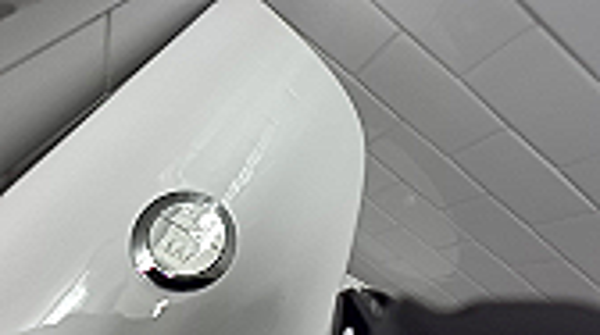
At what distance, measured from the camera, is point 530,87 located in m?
0.31

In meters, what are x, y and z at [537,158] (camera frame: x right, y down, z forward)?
(0.265, -0.019, 0.348)

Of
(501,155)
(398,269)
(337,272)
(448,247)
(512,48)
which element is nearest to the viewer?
(337,272)

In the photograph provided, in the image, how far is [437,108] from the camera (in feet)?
1.20

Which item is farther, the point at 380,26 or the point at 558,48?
the point at 380,26

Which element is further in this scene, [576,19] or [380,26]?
[380,26]

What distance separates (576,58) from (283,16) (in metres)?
0.29

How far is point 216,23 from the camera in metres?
0.28

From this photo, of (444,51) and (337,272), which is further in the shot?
(444,51)

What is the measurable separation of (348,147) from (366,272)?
458 millimetres

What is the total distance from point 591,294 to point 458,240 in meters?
0.17

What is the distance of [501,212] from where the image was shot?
16.41 inches

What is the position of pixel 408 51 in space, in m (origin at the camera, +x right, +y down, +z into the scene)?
(0.120, -0.132, 0.338)

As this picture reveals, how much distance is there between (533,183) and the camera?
36.9 cm

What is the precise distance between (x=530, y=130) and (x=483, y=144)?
46mm

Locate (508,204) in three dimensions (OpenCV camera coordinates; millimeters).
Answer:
(271, 37, 404)

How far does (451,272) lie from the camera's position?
0.55 meters

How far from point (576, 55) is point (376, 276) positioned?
0.51 m

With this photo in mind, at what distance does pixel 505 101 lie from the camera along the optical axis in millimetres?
326

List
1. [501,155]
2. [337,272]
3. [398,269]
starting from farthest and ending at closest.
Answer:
1. [398,269]
2. [501,155]
3. [337,272]

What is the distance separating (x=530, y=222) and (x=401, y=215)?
0.17 metres

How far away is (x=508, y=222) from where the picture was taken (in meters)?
0.42

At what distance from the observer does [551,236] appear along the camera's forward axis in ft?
1.33
